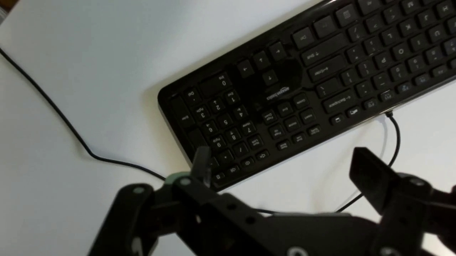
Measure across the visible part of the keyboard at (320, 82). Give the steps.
True size ~ 13.6 cm
Opposite edges: (290, 19), (344, 131)
Size in pixels = sqrt((344 - 290)**2 + (131 - 19)**2) = 124 px
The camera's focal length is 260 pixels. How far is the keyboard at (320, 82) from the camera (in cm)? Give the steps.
Distance = focal length * true size / size in pixels = 260 * 13.6 / 124 = 28.5 cm
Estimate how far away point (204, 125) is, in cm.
29.2
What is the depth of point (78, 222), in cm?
35.2
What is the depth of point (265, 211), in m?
0.347
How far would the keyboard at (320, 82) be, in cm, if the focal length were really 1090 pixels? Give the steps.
Distance = focal length * true size / size in pixels = 1090 * 13.6 / 124 = 119.5 cm
